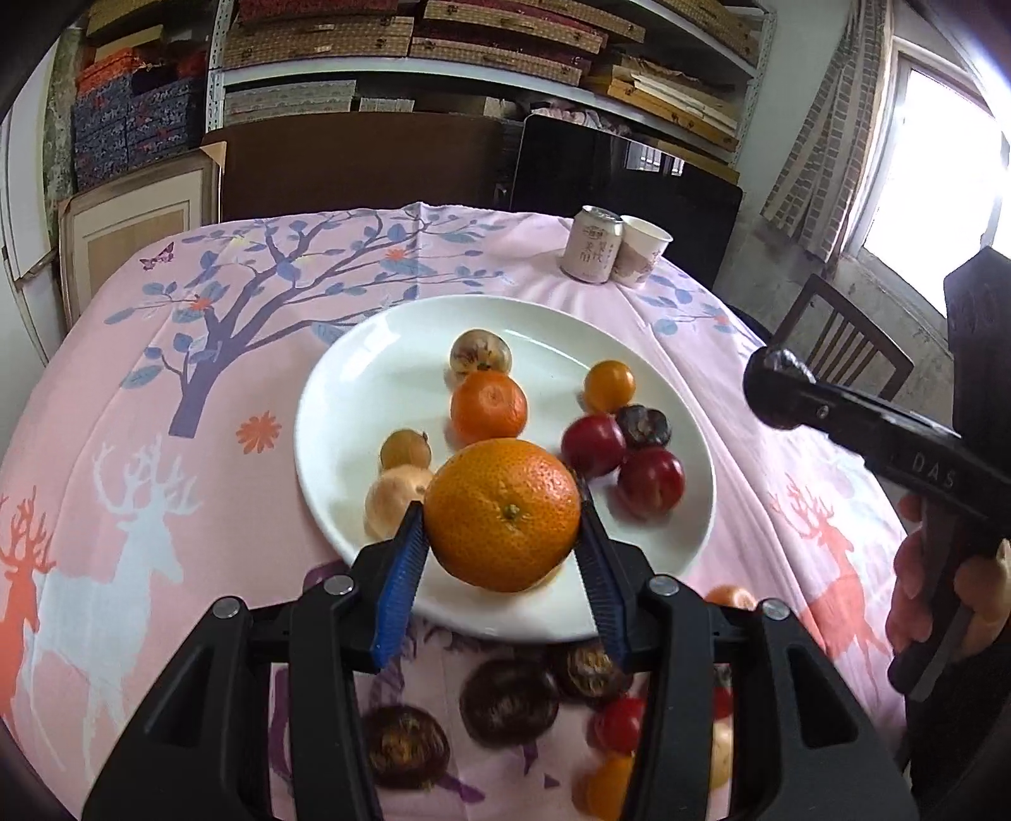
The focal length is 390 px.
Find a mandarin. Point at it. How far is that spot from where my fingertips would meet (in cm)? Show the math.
Where the fingertips would meet: pixel (499, 517), depth ~ 13.1 cm
Mandarin: pixel (503, 503), depth ~ 10.1 cm
Forward = object depth - fingertip depth = 10.1 - 13.1 = -3.0 cm
Right of the fingertips ~ 0.1 cm
Down from the fingertips ~ -1.2 cm
Total distance = sqrt(forward**2 + right**2 + down**2) = sqrt((-3.0)**2 + 0.1**2 + (-1.2)**2) = 3.2 cm
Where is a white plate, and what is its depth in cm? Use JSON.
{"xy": [380, 380], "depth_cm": 25.0}
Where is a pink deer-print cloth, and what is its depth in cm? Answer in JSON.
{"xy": [181, 425], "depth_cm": 19.9}
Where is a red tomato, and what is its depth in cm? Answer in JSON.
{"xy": [651, 480], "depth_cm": 20.1}
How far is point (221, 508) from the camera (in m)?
0.17
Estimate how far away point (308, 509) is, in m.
0.19
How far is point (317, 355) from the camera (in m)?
0.27
